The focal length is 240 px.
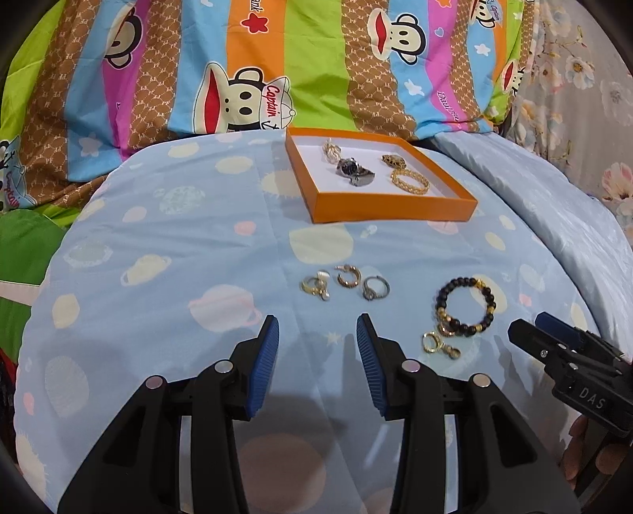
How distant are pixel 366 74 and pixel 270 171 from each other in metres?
0.412

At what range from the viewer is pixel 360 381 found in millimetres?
126

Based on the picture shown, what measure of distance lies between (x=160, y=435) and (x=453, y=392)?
92mm

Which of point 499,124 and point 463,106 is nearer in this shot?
point 463,106

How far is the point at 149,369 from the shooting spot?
4.29 inches

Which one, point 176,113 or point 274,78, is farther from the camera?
point 274,78

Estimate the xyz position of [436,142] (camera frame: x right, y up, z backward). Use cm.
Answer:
(28.9, 27.4, -48.5)

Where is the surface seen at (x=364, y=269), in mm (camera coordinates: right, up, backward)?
(38, -10, -187)

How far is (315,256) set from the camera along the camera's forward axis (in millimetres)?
189

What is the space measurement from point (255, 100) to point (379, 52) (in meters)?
0.371

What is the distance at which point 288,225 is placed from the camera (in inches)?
8.34

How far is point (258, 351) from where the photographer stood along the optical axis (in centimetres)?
8.8

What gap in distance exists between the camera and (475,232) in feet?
0.823

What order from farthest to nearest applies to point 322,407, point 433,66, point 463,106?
1. point 463,106
2. point 433,66
3. point 322,407

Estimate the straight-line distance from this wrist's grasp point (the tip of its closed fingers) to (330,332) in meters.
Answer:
0.023

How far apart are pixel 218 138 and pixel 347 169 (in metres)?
0.228

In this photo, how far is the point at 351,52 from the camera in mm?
432

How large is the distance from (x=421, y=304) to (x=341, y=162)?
200 mm

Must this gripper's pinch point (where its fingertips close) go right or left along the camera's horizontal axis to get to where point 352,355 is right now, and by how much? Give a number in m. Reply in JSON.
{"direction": "right", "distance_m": 0.022}

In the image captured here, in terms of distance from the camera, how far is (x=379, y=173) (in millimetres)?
317

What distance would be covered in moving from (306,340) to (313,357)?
0.038ft

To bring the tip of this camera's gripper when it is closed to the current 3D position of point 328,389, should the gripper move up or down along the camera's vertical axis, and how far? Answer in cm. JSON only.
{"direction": "down", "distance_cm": 3.9}

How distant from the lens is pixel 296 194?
0.250 m

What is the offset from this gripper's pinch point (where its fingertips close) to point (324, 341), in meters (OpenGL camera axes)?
(0.005, -0.017, -0.012)

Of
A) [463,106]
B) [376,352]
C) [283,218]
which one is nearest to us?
[376,352]

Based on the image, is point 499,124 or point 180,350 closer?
point 180,350

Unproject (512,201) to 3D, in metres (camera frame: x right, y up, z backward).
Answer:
(0.358, 0.101, -0.329)
